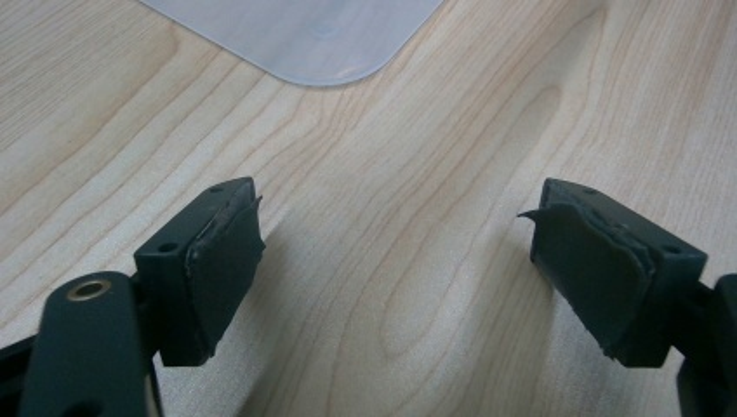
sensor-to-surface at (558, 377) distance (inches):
3.6
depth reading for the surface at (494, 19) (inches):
5.6
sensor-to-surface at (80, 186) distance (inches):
4.4
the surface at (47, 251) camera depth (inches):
4.0
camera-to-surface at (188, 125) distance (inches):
4.7
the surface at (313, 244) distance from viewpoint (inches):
4.1
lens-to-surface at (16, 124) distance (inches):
4.7
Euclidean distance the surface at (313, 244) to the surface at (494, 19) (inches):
4.3
